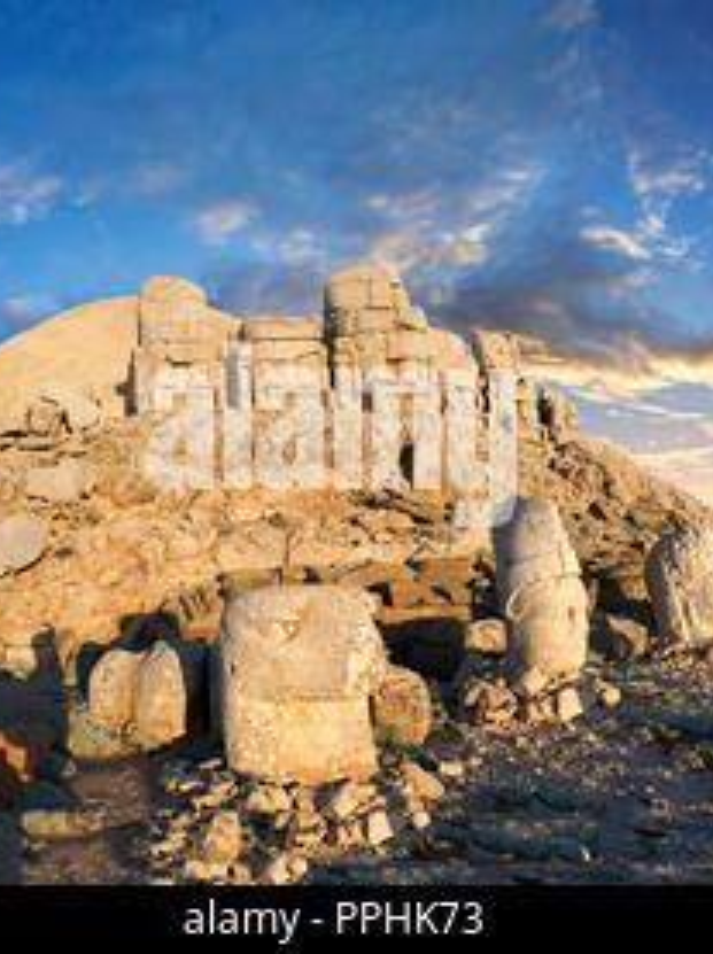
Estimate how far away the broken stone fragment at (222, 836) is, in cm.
524.6
